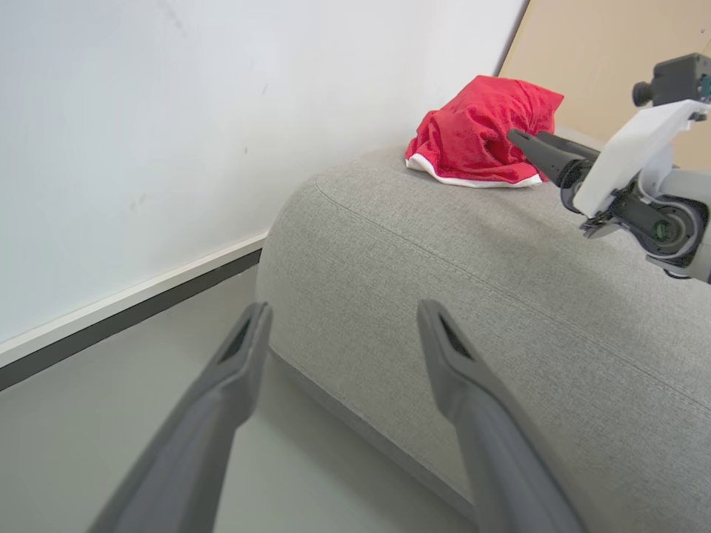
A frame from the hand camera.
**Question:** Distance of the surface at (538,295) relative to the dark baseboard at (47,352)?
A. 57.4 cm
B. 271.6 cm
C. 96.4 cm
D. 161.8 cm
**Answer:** A

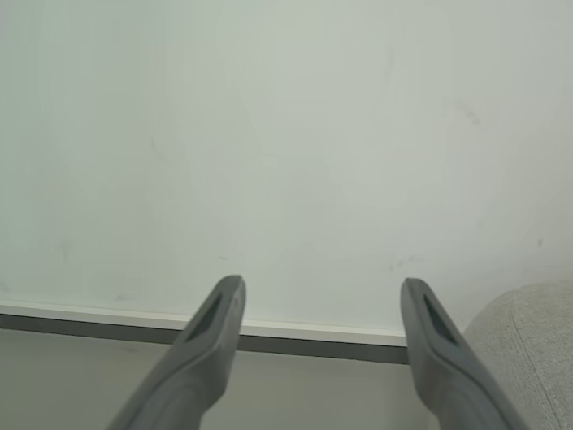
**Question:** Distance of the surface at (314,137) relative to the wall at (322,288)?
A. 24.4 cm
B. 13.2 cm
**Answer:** A

